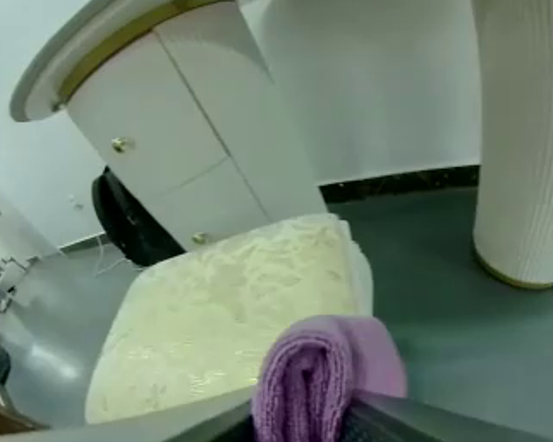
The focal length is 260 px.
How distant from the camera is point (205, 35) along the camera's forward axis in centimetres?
35.7

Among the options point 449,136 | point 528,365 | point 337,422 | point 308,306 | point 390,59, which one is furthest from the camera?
point 449,136

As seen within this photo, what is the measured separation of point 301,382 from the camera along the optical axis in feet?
0.268

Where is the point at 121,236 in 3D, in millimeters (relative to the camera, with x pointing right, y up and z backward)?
(-748, -58, -1167)

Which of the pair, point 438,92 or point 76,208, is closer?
point 438,92

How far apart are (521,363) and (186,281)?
0.660 meters

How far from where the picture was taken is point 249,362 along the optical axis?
0.189m

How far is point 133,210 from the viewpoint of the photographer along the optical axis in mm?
1020

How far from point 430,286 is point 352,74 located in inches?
24.68

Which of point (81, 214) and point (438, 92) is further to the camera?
point (81, 214)

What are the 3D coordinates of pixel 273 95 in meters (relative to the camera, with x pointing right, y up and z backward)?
(-0.008, 0.251, -0.505)

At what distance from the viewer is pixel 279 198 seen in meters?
0.526

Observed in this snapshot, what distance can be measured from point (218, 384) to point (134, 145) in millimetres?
369

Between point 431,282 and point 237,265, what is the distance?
55.5cm

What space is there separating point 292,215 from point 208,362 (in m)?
0.395

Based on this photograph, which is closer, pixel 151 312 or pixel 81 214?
pixel 151 312

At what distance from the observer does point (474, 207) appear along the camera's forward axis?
0.700 meters

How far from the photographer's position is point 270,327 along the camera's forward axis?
207mm

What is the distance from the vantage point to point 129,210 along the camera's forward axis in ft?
3.367

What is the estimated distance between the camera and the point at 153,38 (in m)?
0.319

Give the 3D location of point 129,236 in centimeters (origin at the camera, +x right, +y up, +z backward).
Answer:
(-71.2, -6.0, -118.6)

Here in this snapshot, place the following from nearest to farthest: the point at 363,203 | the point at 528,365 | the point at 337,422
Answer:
the point at 337,422 < the point at 528,365 < the point at 363,203

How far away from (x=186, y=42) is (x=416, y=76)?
605 mm
